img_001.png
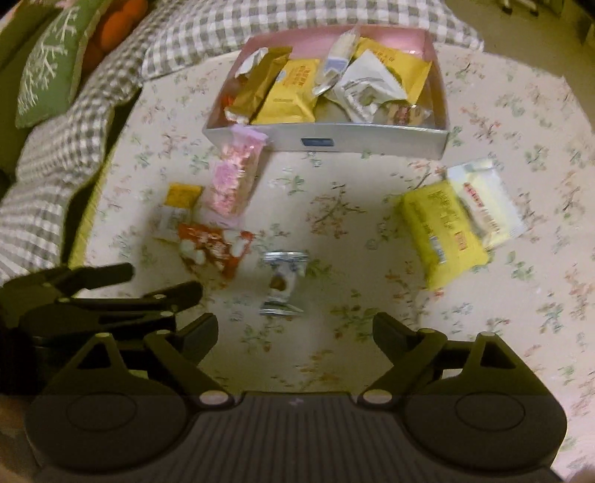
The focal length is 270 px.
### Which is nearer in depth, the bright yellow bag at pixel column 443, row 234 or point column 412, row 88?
The bright yellow bag at pixel column 443, row 234

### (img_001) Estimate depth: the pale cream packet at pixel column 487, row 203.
203 millimetres

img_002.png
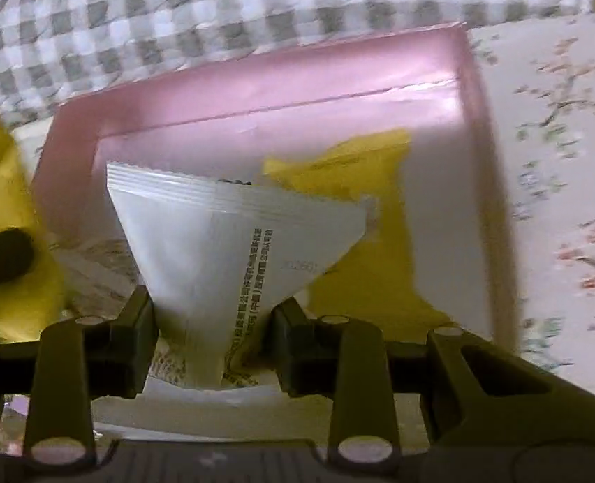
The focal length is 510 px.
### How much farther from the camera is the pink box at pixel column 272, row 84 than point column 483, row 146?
62 millimetres

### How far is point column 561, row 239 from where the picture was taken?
229 millimetres

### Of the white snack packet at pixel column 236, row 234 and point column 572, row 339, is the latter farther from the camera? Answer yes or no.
Yes

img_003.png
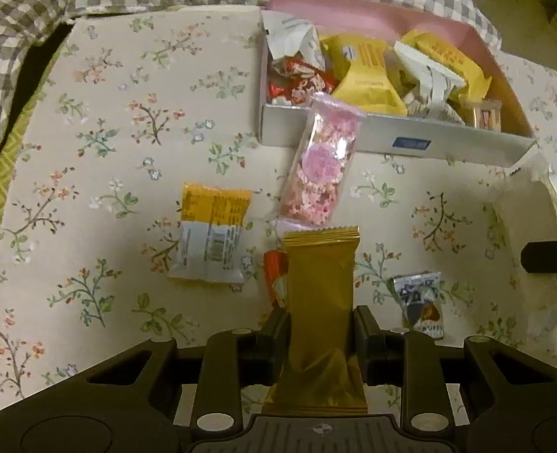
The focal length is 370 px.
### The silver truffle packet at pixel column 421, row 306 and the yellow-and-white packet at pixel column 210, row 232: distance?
146 millimetres

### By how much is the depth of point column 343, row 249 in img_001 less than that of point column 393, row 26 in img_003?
135 millimetres

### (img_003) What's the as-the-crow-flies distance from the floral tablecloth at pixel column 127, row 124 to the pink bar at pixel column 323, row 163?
171 millimetres

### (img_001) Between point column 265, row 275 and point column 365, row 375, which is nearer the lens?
Point column 365, row 375

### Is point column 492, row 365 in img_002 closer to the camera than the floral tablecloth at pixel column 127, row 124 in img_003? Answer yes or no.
Yes

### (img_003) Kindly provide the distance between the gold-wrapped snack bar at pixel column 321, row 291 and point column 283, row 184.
151 millimetres

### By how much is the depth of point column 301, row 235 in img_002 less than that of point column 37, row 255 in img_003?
106 millimetres

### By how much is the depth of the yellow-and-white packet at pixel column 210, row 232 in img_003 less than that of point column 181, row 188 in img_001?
63 millimetres

